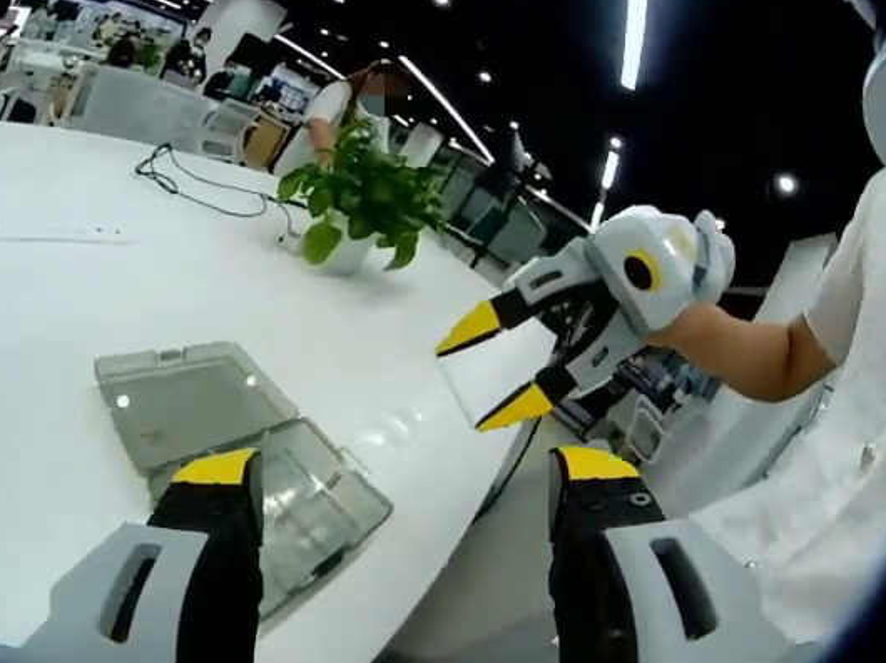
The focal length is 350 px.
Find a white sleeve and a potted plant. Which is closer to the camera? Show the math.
White sleeve: pixel (330, 104), depth ≈ 143.3 cm
Potted plant: pixel (366, 201), depth ≈ 66.1 cm
Compare the depths: 66.1 < 143.3
Closer to the camera: potted plant
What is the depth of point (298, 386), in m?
0.392
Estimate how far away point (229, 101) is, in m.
2.126
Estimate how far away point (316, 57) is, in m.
4.899
